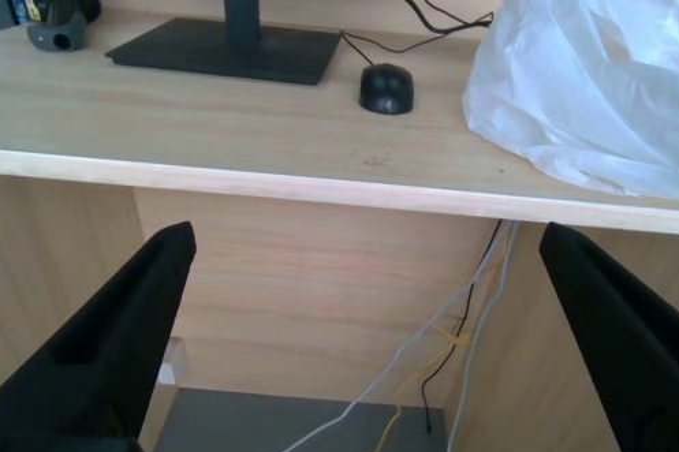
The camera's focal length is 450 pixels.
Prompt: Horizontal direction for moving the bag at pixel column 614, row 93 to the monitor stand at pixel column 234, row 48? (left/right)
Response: left

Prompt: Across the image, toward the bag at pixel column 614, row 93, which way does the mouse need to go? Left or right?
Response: right

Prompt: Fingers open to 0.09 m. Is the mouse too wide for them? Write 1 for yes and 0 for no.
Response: 0

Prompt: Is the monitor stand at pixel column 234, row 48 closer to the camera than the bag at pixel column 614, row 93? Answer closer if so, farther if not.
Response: farther

